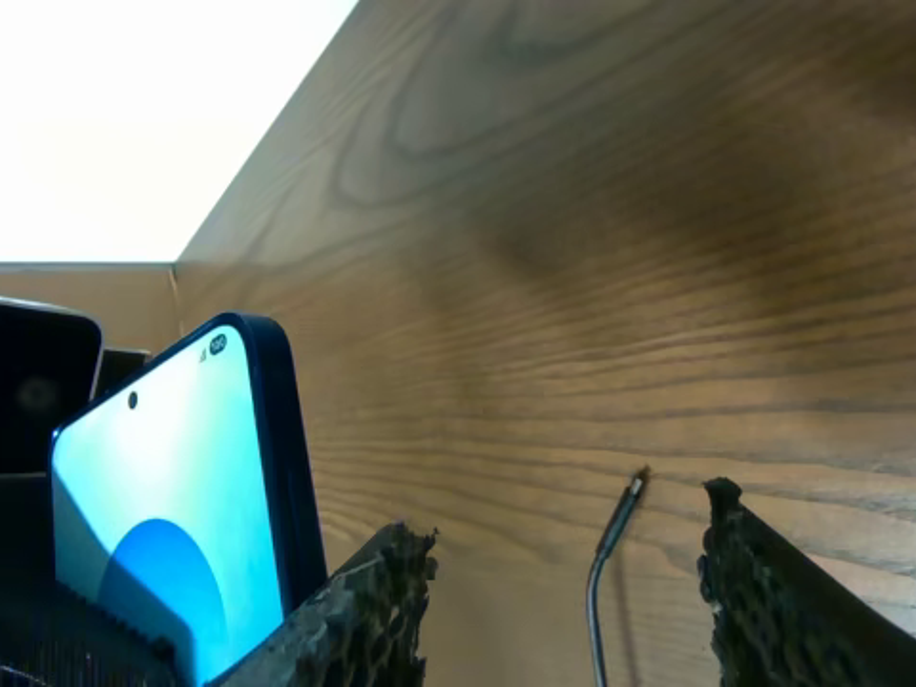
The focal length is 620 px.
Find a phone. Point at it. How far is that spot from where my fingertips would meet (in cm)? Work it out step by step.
Where the fingertips would meet: at (536, 567), depth ≈ 9.5 cm
Phone: at (16, 346), depth ≈ 14.7 cm
Forward = object depth - fingertip depth = 14.7 - 9.5 = 5.2 cm
Right of the fingertips ≈ -12.5 cm
Down from the fingertips ≈ -3.3 cm
Total distance = sqrt(forward^2 + right^2 + down^2) = sqrt(5.2^2 + (-12.5)^2 + (-3.3)^2) = 13.9 cm
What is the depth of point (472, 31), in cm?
31.0
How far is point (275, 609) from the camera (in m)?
0.09
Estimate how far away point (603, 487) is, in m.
0.27
